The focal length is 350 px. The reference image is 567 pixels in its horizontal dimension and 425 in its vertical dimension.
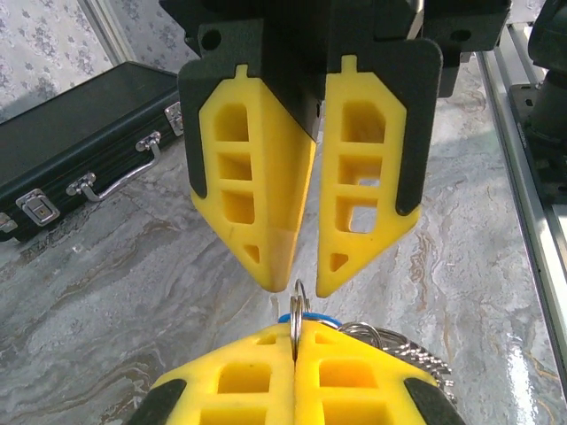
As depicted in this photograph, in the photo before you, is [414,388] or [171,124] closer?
[414,388]

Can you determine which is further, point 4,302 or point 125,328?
point 4,302

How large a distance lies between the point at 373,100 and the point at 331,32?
0.019 meters

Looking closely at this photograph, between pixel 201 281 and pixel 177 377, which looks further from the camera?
pixel 201 281

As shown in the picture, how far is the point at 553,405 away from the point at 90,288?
1.238ft

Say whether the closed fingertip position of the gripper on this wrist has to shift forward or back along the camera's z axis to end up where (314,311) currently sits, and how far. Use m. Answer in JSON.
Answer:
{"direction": "forward", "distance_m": 0.184}

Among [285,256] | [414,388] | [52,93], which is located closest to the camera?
[414,388]

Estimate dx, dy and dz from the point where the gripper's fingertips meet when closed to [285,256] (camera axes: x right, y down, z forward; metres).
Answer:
(-0.002, -0.021, 0.021)

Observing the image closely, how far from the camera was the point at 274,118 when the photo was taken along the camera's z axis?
0.330 ft

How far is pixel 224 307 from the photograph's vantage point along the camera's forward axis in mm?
295

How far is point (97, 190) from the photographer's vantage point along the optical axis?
42.1cm

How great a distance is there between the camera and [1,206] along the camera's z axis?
35.6 centimetres

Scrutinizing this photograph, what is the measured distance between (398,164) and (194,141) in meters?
0.057

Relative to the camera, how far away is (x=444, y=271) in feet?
0.924

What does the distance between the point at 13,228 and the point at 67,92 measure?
0.250 meters

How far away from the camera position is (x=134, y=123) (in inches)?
16.64

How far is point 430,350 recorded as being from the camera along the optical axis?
0.794 ft

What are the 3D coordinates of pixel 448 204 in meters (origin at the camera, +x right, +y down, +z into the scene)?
(0.152, -0.008, 0.328)

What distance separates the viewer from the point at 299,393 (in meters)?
0.060

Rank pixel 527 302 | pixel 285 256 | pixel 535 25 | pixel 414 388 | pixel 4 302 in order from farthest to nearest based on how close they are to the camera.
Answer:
1. pixel 4 302
2. pixel 535 25
3. pixel 527 302
4. pixel 285 256
5. pixel 414 388

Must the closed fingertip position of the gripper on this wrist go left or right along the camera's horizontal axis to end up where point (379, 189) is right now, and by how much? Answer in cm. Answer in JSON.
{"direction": "right", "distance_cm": 2.2}

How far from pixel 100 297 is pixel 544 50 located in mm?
456

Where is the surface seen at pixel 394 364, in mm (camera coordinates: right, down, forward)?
(21, 30, 68)

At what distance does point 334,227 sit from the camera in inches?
3.67

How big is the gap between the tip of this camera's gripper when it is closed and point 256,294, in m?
0.210

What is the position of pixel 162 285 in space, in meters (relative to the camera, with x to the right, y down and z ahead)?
(-0.117, 0.068, 0.323)

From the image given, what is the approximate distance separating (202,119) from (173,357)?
23.3 cm
